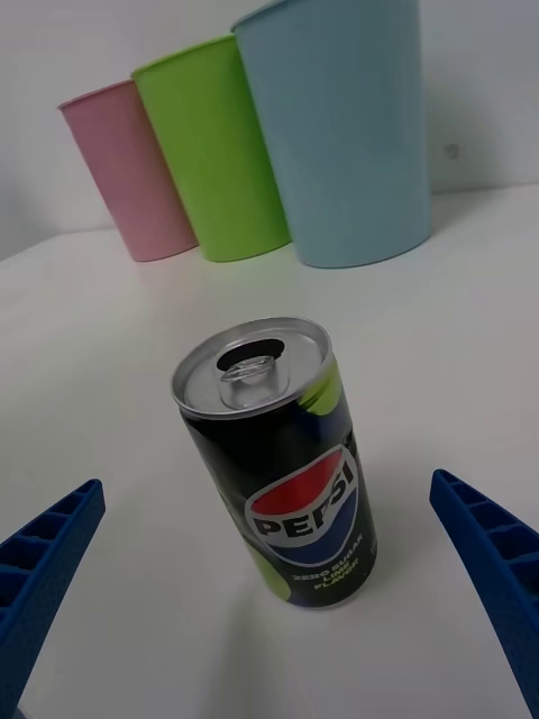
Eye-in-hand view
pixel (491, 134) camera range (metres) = 0.488
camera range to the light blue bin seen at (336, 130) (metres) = 0.367
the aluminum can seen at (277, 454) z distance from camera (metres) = 0.125
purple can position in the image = not visible
